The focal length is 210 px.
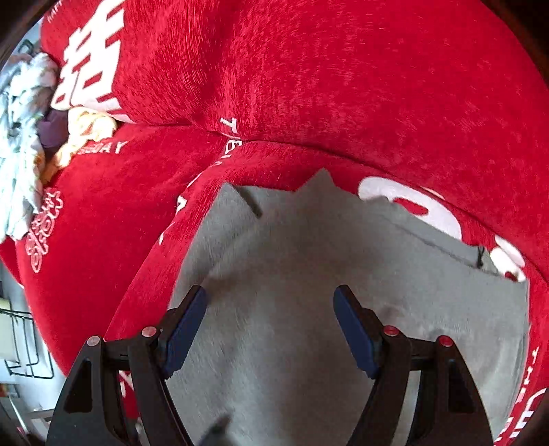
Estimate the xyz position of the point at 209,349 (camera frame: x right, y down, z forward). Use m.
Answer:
(-0.042, 0.081, 0.129)

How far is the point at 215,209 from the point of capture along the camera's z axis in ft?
0.525

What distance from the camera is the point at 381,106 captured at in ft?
0.391

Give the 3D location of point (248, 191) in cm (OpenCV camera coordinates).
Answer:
(-1.9, -3.9, 18.8)

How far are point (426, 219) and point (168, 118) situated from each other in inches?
13.79

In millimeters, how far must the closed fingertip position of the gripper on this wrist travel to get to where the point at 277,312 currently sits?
22

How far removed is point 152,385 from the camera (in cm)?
4.5

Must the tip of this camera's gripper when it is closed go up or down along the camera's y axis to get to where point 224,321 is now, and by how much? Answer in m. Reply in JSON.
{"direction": "down", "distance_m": 0.025}

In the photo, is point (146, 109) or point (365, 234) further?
point (146, 109)

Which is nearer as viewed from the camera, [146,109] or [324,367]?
[324,367]

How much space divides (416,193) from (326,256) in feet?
0.456

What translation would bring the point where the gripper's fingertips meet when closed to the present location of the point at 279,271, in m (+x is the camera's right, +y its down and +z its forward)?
(0.006, -0.009, 0.026)

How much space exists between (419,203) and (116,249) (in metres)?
0.370

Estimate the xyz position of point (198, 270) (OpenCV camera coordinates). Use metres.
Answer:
(-0.050, 0.026, 0.142)

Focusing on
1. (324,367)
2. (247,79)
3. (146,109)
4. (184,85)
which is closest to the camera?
(324,367)

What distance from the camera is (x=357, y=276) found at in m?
0.159

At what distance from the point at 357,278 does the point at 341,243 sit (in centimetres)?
3.2

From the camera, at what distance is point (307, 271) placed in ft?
0.515

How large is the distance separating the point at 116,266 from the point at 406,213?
340 mm

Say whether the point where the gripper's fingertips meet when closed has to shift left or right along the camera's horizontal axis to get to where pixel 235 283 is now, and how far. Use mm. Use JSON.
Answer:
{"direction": "left", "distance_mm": 25}

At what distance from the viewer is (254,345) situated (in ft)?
0.431

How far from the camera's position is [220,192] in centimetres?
16.9

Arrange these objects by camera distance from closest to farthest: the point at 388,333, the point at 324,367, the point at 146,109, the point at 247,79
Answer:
the point at 388,333
the point at 324,367
the point at 247,79
the point at 146,109

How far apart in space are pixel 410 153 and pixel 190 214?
22.6 centimetres

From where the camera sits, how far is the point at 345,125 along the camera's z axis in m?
0.154

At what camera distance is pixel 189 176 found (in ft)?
0.869

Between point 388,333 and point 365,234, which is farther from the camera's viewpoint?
point 365,234
